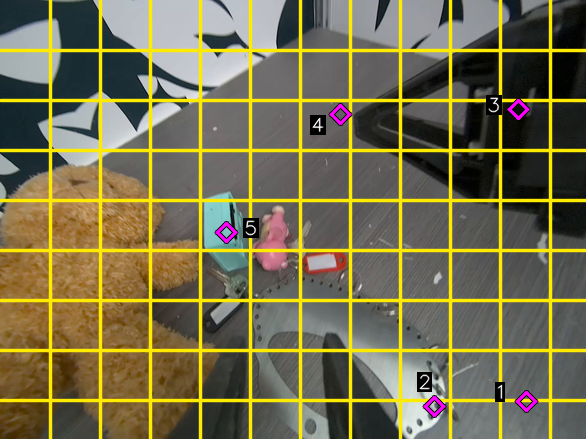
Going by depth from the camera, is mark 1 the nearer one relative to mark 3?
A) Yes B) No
B
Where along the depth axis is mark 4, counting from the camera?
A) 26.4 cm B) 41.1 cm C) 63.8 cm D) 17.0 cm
B
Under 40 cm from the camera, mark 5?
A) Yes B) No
A
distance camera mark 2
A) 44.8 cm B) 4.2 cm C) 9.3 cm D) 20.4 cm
D
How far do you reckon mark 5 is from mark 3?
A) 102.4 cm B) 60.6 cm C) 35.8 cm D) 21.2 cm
D
